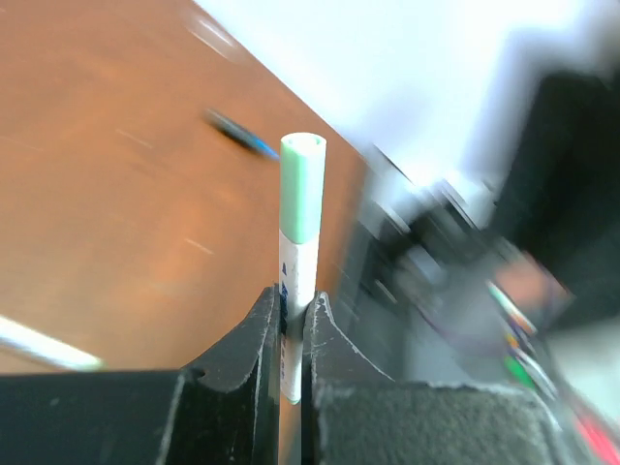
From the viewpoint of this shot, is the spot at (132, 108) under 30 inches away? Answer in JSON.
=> {"estimate": true}
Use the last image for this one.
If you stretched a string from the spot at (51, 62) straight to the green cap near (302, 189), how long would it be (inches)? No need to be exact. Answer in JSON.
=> {"estimate_in": 17}
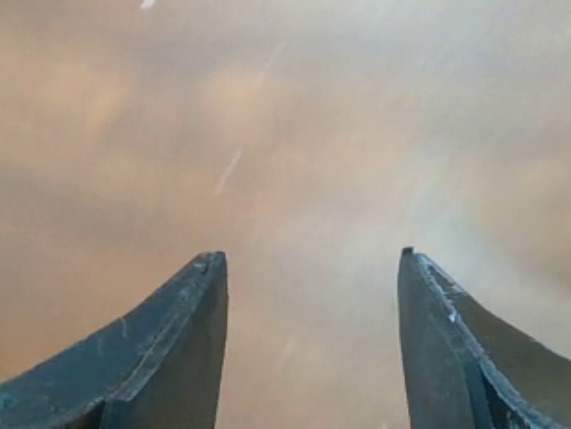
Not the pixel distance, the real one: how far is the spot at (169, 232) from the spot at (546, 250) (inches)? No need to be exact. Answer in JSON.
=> {"estimate_in": 6}
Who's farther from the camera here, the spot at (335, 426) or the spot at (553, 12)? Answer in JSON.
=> {"estimate": "spot at (335, 426)"}
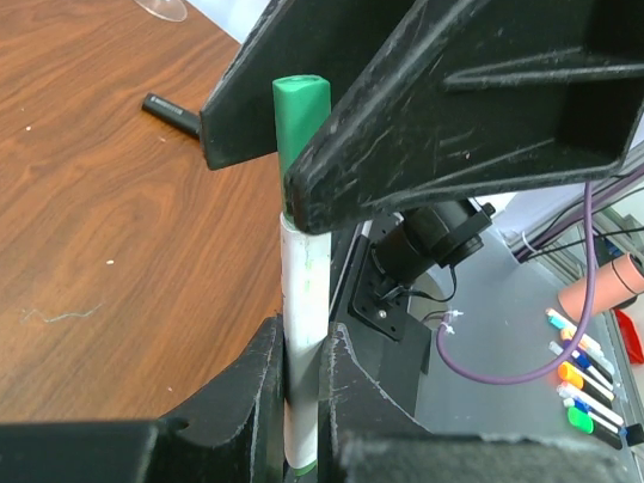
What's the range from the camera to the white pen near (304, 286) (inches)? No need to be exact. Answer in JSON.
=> {"estimate_in": 4}
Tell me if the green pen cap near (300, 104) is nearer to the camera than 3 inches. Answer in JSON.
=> {"estimate": false}
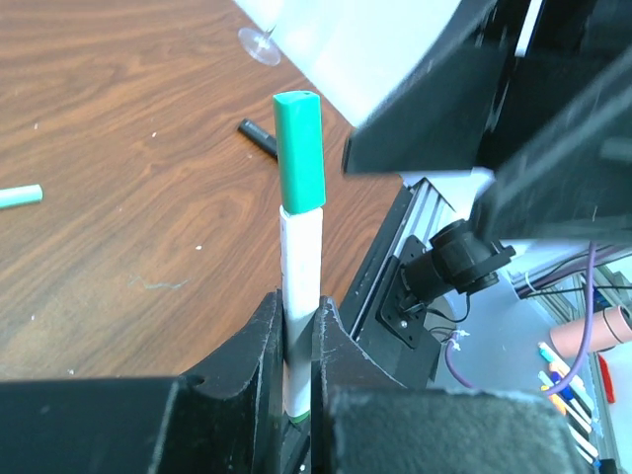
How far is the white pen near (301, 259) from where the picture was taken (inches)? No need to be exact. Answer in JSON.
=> {"estimate_in": 4}
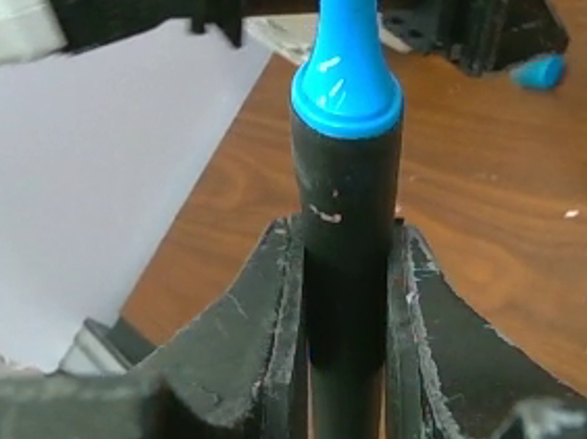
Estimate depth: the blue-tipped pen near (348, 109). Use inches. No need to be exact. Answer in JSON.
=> {"estimate_in": 4}
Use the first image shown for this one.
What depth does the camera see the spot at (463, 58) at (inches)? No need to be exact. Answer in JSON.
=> {"estimate_in": 26}
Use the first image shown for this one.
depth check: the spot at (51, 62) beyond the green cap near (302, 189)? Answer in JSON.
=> {"estimate": true}
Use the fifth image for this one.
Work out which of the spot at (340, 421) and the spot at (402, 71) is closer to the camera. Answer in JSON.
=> {"estimate": "spot at (340, 421)"}
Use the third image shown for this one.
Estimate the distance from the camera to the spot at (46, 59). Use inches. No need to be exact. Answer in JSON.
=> {"estimate_in": 18}
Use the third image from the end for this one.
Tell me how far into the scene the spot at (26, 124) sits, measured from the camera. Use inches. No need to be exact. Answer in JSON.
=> {"estimate_in": 16}
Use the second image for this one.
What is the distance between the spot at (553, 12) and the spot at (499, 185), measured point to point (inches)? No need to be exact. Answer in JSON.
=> {"estimate_in": 2}
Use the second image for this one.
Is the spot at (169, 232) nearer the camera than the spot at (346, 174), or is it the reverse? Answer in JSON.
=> {"estimate": "spot at (346, 174)"}
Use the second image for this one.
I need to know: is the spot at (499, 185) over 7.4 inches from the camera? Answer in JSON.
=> {"estimate": true}
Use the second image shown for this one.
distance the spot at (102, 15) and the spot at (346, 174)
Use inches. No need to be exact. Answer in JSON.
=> {"estimate_in": 6}
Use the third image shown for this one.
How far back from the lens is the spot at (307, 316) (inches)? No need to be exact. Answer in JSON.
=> {"estimate_in": 5}
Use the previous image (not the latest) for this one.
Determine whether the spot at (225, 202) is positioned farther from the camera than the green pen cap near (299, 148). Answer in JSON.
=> {"estimate": true}
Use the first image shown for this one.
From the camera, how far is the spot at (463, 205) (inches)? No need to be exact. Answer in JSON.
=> {"estimate_in": 19}
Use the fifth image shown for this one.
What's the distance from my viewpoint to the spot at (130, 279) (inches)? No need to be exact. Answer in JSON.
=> {"estimate_in": 35}
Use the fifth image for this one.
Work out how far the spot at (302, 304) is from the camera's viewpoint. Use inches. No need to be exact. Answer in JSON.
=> {"estimate_in": 4}
